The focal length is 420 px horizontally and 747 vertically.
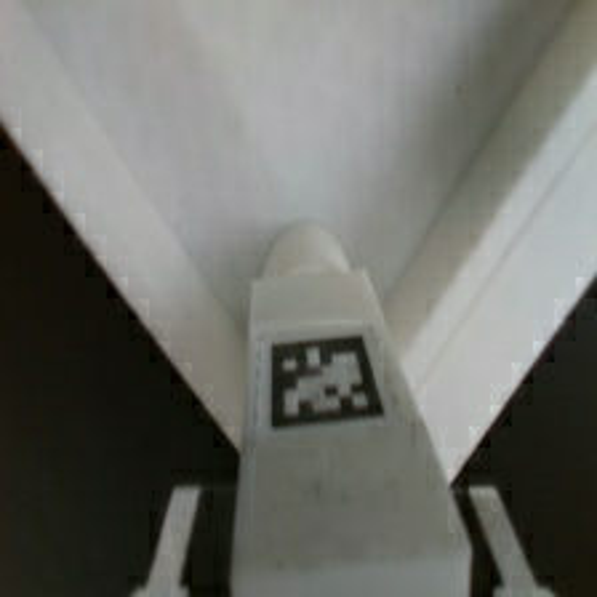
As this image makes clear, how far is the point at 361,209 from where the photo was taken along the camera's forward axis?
140 millimetres

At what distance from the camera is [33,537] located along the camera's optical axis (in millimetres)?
164

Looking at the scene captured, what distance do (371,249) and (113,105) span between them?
0.087m

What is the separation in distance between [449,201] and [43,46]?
0.421 feet

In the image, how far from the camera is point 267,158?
0.136 meters

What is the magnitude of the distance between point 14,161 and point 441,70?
0.136 m

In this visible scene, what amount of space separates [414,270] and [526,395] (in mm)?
54

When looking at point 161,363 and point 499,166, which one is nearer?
point 499,166

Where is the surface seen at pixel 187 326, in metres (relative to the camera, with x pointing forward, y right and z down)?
(0.122, -0.033, 0.005)

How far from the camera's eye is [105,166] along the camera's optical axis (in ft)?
0.408

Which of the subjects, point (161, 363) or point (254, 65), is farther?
point (161, 363)

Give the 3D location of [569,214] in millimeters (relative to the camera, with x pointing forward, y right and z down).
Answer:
(114, 72, -12)

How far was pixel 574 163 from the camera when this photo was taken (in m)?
0.112

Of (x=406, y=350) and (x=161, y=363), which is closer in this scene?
(x=406, y=350)

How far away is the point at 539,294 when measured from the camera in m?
0.119

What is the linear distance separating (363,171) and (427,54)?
28 mm

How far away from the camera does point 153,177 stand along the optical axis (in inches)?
5.37

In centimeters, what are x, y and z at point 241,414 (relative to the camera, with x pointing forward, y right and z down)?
(12.7, -1.9, 2.0)

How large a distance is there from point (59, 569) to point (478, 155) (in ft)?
0.586

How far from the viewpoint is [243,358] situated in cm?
14.2

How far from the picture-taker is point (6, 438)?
0.155m
